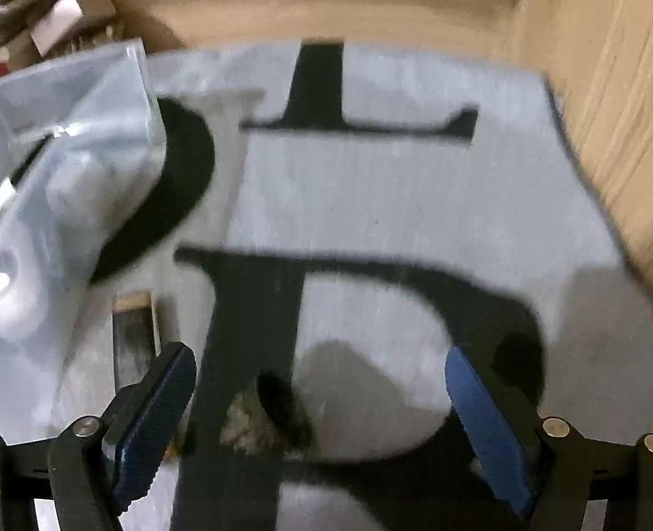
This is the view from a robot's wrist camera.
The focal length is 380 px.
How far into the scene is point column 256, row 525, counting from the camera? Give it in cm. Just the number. 11.9
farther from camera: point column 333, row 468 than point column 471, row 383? Yes
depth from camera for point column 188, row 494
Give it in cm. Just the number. 12.5
